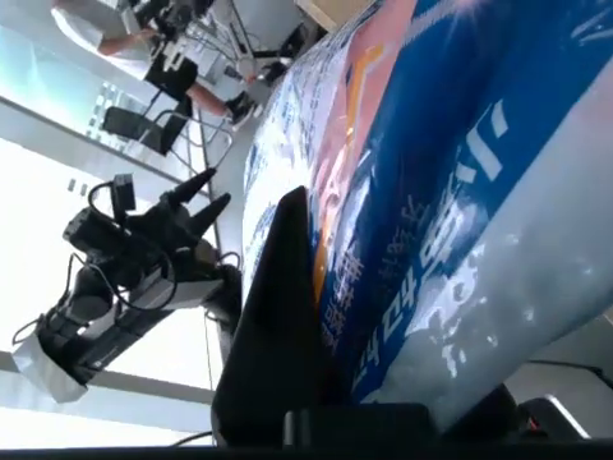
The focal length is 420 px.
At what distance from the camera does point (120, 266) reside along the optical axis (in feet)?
1.760

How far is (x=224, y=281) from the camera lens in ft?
2.020

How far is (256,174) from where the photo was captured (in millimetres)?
136

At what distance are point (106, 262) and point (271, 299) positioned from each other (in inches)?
20.38

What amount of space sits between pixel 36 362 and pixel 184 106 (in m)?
2.797

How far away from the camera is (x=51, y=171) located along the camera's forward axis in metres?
2.530

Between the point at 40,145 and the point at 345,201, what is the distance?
3097 millimetres

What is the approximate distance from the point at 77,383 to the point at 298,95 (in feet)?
2.083

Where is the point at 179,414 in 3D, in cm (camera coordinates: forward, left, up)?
(160.8, 49.8, -72.3)

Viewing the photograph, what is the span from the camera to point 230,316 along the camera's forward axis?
2.063 ft

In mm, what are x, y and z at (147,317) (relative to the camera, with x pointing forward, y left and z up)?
(579, 224, -123)

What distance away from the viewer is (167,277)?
55.6 cm

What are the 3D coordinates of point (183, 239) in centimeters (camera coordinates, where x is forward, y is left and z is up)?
(56.0, 16.7, -1.3)

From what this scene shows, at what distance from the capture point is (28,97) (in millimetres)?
2661

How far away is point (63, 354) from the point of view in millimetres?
578

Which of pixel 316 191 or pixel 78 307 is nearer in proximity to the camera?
pixel 316 191

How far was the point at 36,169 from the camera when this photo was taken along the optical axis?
2472 mm

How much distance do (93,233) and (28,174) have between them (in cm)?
237.4

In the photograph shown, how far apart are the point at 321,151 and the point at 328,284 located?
0.030m

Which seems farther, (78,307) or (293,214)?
(78,307)
